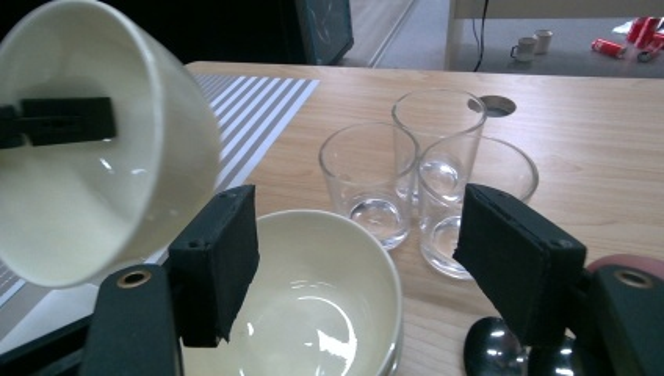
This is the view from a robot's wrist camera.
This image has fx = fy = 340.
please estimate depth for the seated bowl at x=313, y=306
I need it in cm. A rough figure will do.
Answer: Around 22 centimeters.
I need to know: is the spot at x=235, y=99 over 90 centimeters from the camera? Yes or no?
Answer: No
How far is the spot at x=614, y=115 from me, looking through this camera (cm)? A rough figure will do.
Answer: Maybe 37 centimeters.
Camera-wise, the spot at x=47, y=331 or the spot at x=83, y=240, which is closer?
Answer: The spot at x=83, y=240 sits closer.
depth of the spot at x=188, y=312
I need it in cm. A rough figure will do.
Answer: Close to 7 centimeters.
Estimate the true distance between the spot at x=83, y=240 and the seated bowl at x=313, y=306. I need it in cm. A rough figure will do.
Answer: About 14 centimeters, straight-line.
